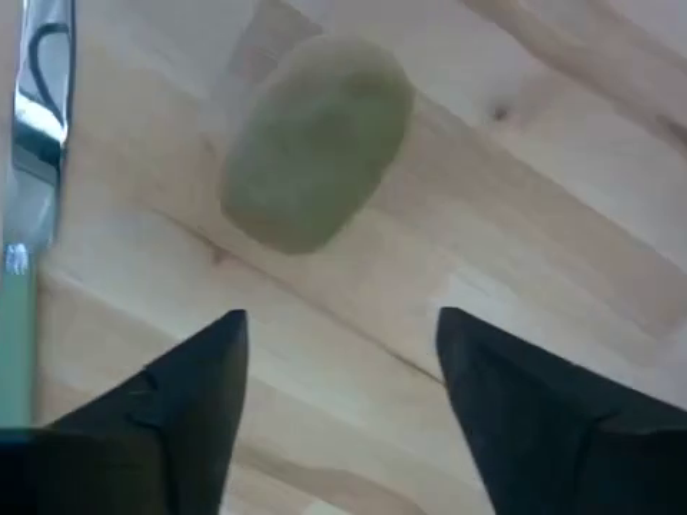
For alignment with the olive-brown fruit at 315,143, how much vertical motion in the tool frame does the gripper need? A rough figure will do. 37 mm up
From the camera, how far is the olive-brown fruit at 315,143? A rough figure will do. About 152 mm
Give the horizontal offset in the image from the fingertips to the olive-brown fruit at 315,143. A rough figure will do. 9 mm left
